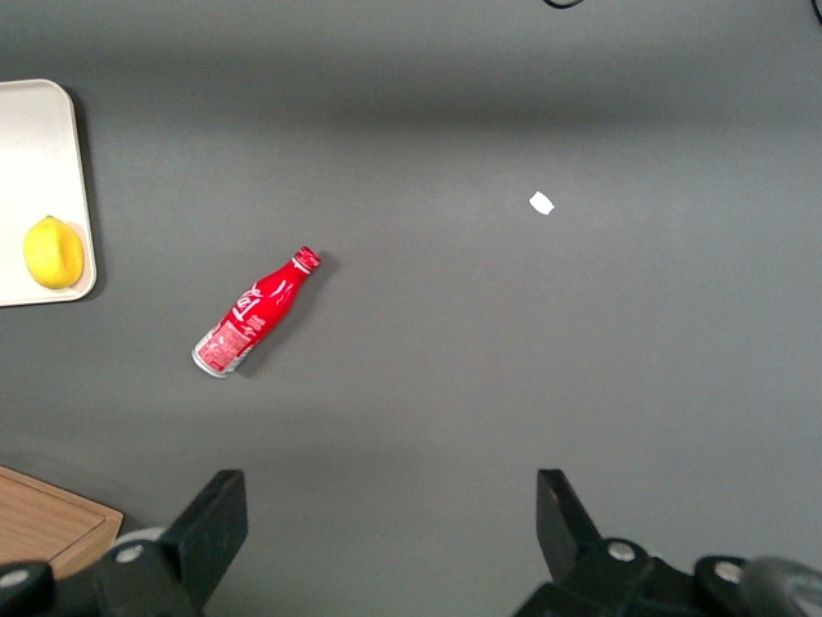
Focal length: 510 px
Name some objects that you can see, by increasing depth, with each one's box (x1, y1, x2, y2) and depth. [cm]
red Coca-Cola bottle: [191, 247, 321, 378]; 54.4 cm
small white paper piece: [529, 192, 555, 215]; 57.6 cm

